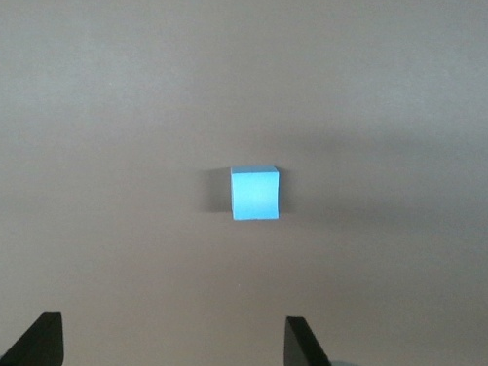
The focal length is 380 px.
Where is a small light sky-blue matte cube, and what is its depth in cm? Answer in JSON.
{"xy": [254, 183], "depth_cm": 48.3}
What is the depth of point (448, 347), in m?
0.587
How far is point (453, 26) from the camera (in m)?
0.485
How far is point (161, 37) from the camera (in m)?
0.505
